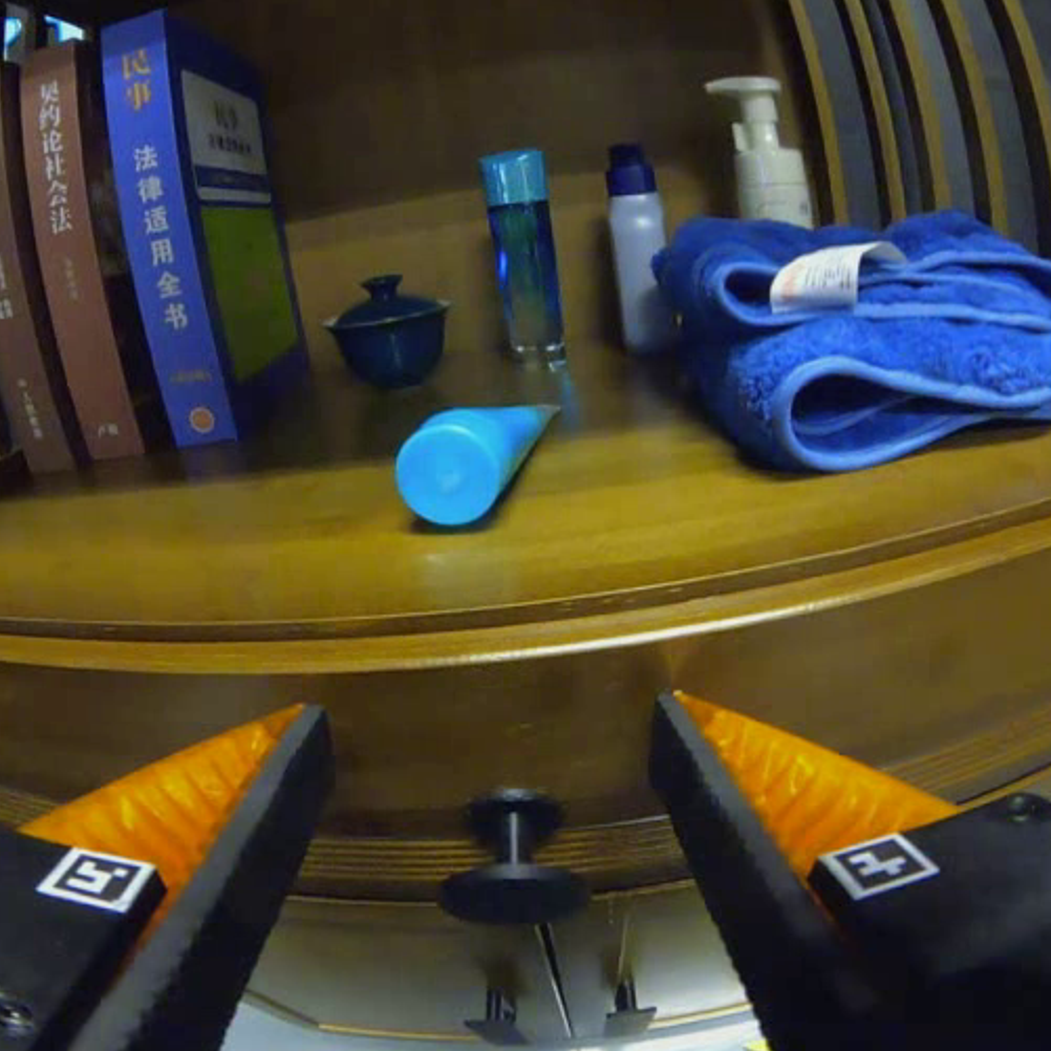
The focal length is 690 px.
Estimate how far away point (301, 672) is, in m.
0.14
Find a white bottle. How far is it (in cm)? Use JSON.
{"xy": [764, 164], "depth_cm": 35.8}
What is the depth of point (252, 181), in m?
0.40
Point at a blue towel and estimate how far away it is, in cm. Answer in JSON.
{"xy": [968, 273], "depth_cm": 19.9}
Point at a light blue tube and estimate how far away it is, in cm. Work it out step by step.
Position in the image: (464, 452)
Opposite edges: (429, 418), (513, 478)
Size in the image = √((513 − 429)² + (478 − 418)²) = 103 px
Real size ≈ 3.0 cm
Distance = focal length × real size / size in the image = 690 × 3.0 / 103 = 20.1 cm
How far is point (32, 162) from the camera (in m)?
0.28
